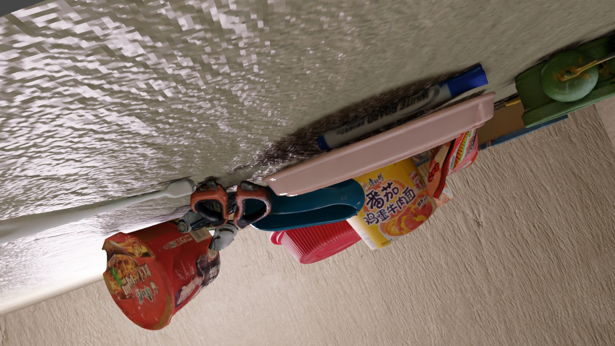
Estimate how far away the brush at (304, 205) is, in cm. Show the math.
Edges: (246, 213), (364, 192)
Physical size across the line of sight ≈ 14.0 cm
Size in pixels = √((364 - 246)² + (213 - 192)²) = 120 px
Focal length ≈ 440 px
Depth = focal length × physical size / size in pixels = 440 × 14.0 / 120 = 51.3 cm
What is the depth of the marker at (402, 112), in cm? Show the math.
Edges: (317, 144), (484, 73)
Physical size across the line of sight ≈ 15.1 cm
Size in pixels = √((484 - 317)² + (144 - 73)²) = 181 px
Depth = focal length × physical size / size in pixels = 440 × 15.1 / 181 = 36.7 cm
